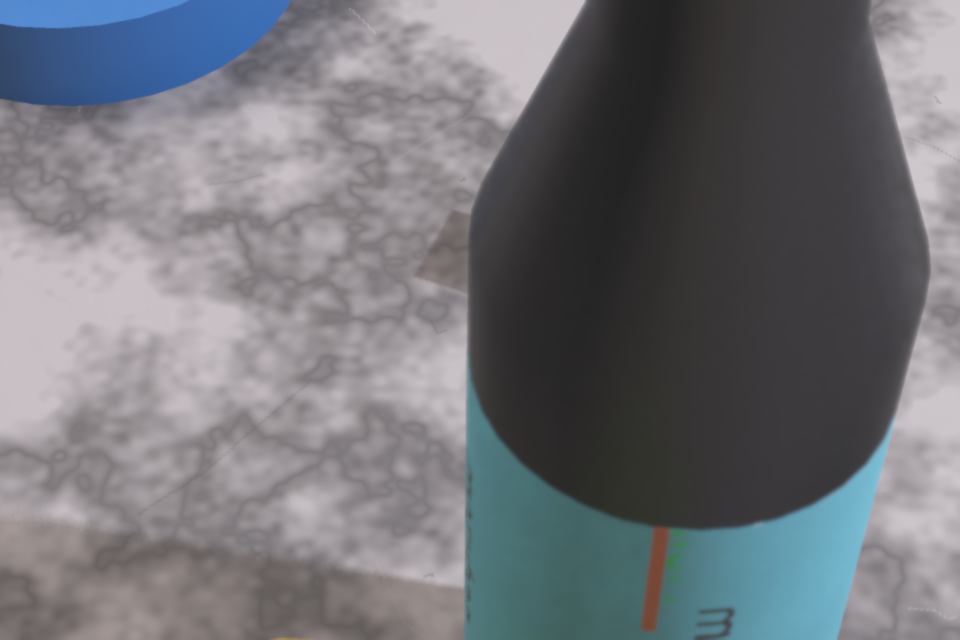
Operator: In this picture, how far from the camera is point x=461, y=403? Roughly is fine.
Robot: Roughly 43 cm.
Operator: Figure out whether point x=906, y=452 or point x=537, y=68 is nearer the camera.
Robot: That would be point x=906, y=452.
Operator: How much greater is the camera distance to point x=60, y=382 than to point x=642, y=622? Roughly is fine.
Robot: About 14 cm further away.
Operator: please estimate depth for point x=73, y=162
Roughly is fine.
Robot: About 47 cm from the camera.
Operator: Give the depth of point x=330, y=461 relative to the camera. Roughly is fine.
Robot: 42 cm.
